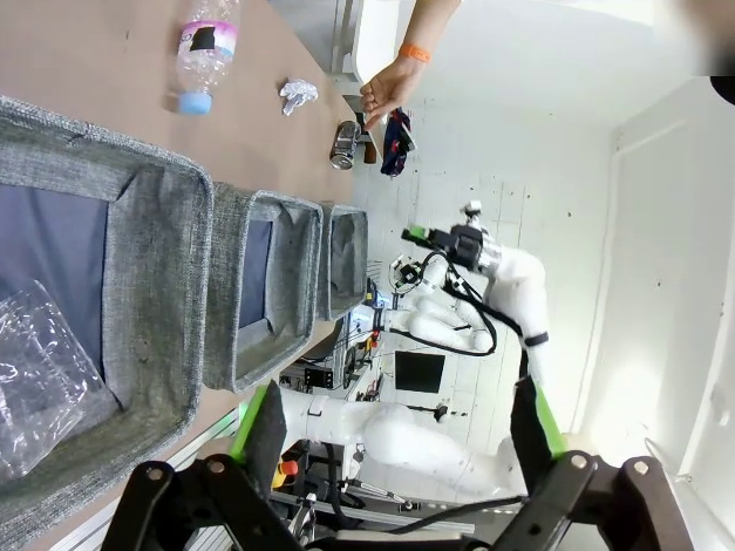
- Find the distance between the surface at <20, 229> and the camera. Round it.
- 0.2m
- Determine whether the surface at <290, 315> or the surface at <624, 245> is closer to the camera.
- the surface at <290, 315>
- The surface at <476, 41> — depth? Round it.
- 2.5m
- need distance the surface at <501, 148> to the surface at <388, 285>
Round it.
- 2.0m
